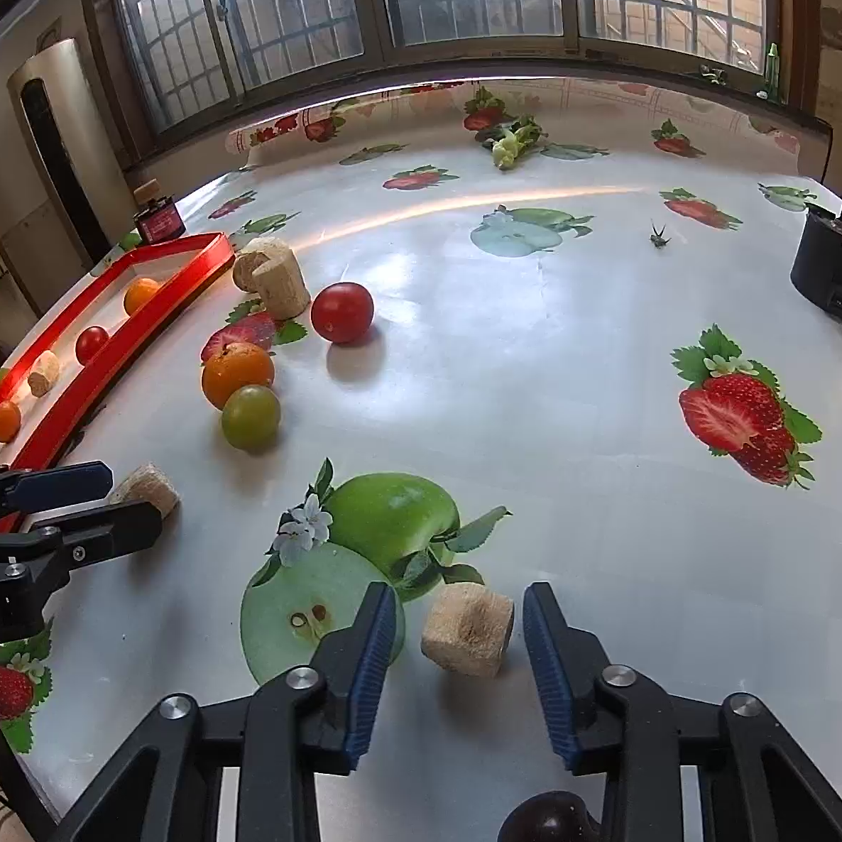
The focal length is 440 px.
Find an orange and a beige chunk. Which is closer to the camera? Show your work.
Orange: at (241, 363), depth ≈ 17.2 cm
Beige chunk: at (466, 630), depth ≈ 10.4 cm
Comparison: 10.4 < 17.2
Answer: beige chunk
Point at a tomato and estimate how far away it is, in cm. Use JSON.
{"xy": [340, 309], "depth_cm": 19.2}
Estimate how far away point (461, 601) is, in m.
0.108
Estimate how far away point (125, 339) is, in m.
0.224
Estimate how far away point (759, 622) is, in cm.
11.2
